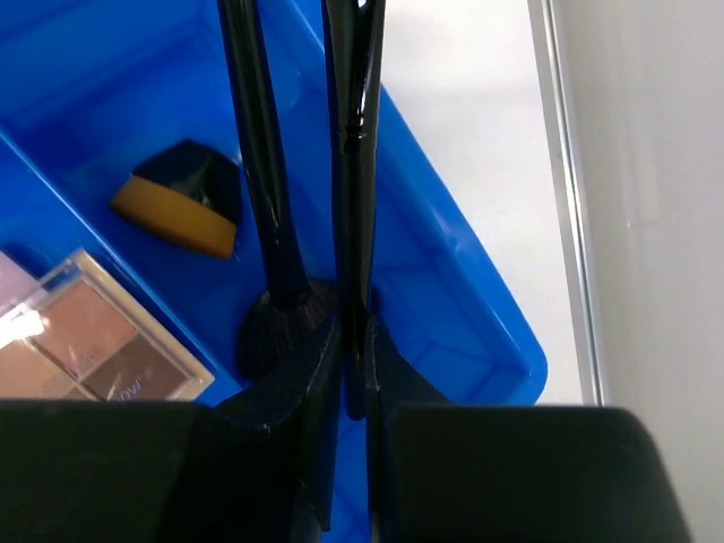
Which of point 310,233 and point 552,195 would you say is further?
point 552,195

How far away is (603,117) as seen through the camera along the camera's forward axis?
318 mm

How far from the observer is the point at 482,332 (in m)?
0.17

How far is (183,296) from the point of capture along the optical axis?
18.2cm

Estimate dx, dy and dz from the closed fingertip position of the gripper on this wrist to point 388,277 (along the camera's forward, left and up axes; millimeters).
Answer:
(66, -14, 15)

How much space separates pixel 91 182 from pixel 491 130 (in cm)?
20.8

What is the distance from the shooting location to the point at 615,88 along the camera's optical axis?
1.007 ft

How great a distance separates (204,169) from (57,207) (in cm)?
5.6

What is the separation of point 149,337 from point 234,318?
0.04 m

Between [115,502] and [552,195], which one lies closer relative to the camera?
[115,502]

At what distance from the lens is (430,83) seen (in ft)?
0.80

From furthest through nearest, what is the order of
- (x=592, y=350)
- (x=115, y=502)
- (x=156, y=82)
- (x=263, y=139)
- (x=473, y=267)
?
(x=592, y=350), (x=156, y=82), (x=473, y=267), (x=263, y=139), (x=115, y=502)

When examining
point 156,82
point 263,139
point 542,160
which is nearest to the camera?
point 263,139

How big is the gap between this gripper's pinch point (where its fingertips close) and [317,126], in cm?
7.7

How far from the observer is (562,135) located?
312 millimetres

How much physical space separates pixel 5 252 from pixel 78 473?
167mm

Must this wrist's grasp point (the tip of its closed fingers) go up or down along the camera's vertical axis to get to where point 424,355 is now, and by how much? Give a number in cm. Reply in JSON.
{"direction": "down", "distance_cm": 2.3}

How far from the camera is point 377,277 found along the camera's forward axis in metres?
0.22

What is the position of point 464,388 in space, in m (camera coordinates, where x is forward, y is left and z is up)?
(0.182, -0.038, -0.049)

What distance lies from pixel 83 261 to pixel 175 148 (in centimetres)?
5.3

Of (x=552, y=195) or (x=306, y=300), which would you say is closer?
(x=306, y=300)

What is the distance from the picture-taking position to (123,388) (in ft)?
0.52

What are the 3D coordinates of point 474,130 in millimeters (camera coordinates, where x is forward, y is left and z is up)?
(257, -60, 80)

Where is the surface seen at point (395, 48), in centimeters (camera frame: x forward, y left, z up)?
(23.3, -1.2, 11.6)

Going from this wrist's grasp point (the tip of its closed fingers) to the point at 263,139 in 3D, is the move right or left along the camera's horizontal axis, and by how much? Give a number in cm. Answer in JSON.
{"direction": "left", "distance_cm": 2.6}

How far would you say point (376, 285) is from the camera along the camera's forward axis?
22.1 cm

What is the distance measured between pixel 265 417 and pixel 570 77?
333 millimetres
